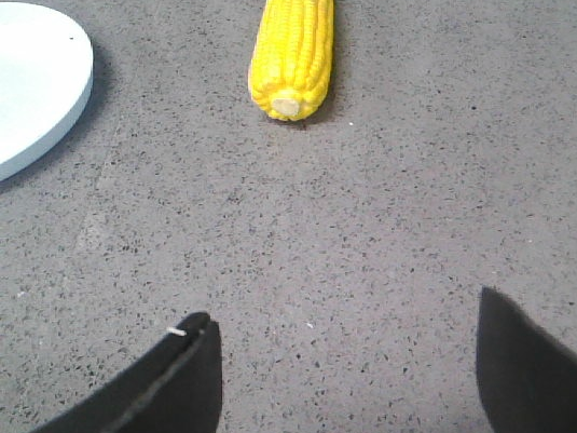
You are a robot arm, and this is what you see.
Input: State whether the corn at (292, 35) appears left or right of the gripper.
Output: left
Input: In the gripper frame, how far must I translate up or down so I'm aligned with the corn at (292, 35), in cm? Leave out the unit. Use signs: + is up.
Output: +5.2
Input: Looking at the image, is the plate at (32, 79) situated on the gripper's left or right?
Output: left
Input: What is the projected distance from the fingertips to the corn at (292, 35) along the approach direction, in cm? Leave out the unit.
Output: 25.4
Input: Suppose you drive the end effector forward by 60 centimeters. Would you still come up short of the plate at (32, 79)?
Output: no
